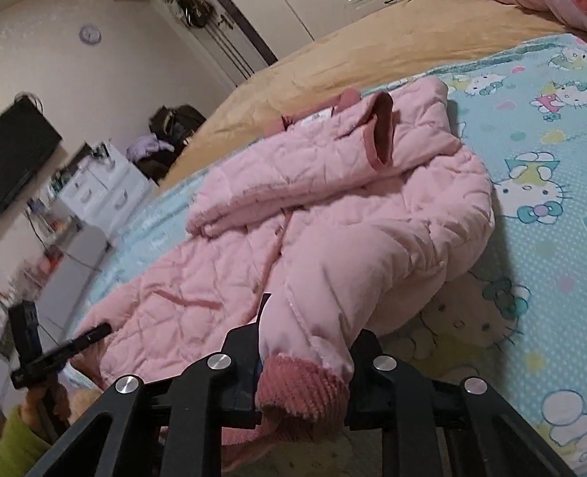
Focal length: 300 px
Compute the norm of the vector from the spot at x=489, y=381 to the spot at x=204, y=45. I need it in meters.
About 3.78m.
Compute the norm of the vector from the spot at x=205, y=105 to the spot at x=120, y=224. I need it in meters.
About 1.97m.
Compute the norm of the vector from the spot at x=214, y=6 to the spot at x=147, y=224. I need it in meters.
About 2.61m.
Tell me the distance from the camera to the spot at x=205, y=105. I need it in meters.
About 3.02m.
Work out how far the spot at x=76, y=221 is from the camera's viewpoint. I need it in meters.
About 1.43m.
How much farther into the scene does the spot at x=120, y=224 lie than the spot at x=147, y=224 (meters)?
About 0.74m.
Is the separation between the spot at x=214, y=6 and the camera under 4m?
Yes.
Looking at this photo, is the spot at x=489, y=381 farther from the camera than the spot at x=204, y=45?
No.
